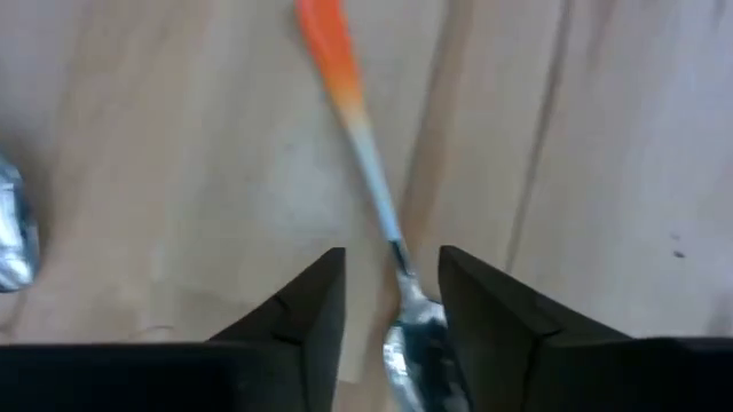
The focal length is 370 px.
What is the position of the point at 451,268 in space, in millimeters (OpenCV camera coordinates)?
(24, 19, 105)

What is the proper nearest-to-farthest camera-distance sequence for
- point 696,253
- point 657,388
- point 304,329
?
point 657,388, point 304,329, point 696,253

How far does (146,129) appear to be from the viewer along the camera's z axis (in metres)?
0.141

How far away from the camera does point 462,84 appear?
0.140 m

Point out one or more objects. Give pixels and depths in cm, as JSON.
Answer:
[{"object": "orange handle", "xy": [333, 47], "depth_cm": 13.9}]

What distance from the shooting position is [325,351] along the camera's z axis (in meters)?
0.075

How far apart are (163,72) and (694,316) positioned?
0.724 feet

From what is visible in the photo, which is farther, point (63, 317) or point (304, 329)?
point (63, 317)

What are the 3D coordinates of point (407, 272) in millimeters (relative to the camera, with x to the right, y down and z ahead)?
(16, 26, 139)

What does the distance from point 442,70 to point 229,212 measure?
9.6cm

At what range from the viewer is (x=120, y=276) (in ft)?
0.461

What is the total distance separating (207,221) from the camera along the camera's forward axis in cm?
14.0

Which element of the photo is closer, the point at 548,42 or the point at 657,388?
the point at 657,388

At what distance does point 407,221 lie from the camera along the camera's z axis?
14.0cm

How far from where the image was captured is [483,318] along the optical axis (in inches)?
3.28

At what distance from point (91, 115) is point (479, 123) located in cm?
14.8

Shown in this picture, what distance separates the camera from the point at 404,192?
140mm

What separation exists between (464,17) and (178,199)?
0.421 feet
